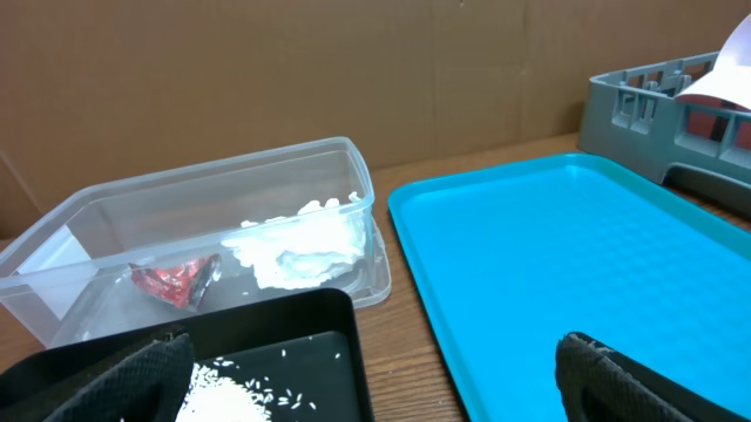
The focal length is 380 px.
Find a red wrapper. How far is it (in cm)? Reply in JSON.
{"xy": [176, 283], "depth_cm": 30.6}
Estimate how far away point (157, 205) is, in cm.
44.6
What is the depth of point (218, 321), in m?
0.307
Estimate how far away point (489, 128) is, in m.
0.627
